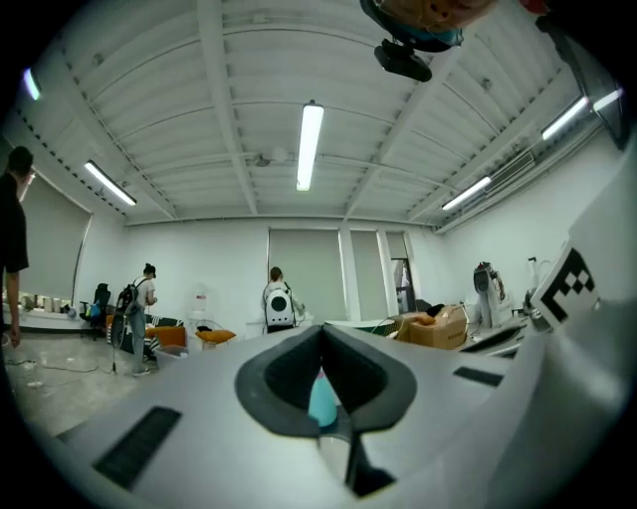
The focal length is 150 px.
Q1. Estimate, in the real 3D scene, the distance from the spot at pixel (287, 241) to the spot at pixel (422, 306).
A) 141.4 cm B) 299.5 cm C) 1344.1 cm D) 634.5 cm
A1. B

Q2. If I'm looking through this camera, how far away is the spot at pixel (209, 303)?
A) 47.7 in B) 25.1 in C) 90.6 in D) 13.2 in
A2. C

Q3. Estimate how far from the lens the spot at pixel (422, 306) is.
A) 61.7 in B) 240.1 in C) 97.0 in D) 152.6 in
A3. C

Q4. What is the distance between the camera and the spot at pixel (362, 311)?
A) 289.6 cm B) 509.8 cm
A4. A

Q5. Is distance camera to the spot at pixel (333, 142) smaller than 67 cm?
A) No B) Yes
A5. A

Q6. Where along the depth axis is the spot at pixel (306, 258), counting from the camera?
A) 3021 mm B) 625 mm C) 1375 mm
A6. A

